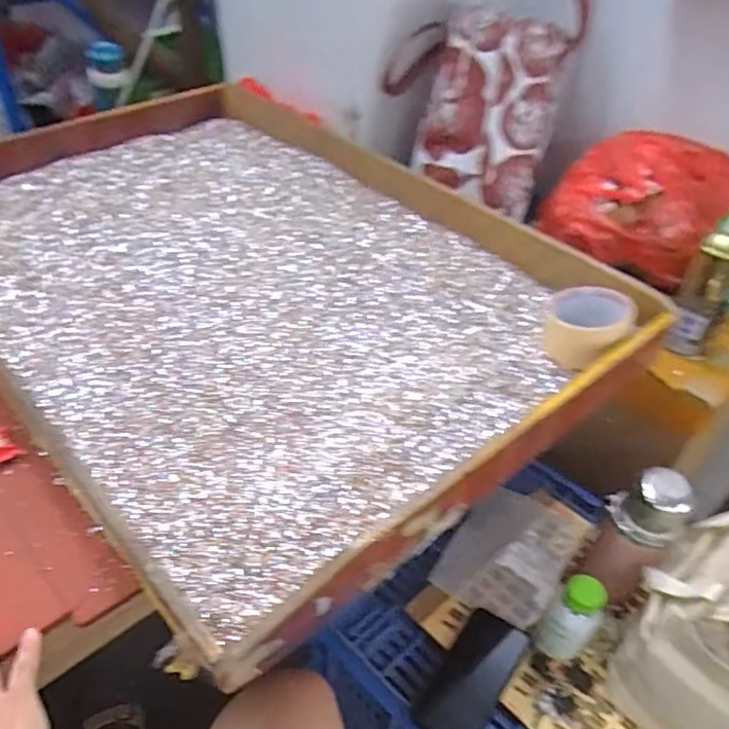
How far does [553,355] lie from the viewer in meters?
0.706

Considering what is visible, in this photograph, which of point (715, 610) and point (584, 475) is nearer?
point (715, 610)

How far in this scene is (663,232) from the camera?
1007mm

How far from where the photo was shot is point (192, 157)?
3.692 ft

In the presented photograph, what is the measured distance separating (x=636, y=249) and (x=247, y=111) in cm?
71.5

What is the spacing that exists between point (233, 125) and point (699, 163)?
0.788 meters

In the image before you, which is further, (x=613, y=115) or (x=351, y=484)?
(x=613, y=115)

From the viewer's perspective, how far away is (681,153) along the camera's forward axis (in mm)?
1026

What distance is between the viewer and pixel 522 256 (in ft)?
2.724

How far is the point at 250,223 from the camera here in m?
0.968

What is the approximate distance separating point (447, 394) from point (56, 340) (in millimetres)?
455

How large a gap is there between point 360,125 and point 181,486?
0.861 m

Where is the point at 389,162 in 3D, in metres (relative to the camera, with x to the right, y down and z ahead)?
(0.035, -0.303, 1.004)

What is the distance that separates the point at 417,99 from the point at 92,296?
0.680m

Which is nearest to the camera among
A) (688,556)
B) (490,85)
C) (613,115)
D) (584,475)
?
(688,556)

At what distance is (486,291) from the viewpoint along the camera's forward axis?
2.687 ft

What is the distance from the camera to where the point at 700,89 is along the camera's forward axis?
46.20 inches

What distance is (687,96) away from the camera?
1.190m

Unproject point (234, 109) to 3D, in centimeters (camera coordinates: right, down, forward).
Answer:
(-23.8, -45.6, 118.9)

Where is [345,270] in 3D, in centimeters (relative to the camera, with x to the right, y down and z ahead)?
(-2.7, -12.4, 87.4)

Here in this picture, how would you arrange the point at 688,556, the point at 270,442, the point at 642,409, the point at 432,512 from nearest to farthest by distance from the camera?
1. the point at 432,512
2. the point at 270,442
3. the point at 688,556
4. the point at 642,409

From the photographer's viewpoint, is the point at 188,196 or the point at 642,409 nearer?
the point at 642,409

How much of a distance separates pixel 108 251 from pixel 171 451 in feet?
1.345
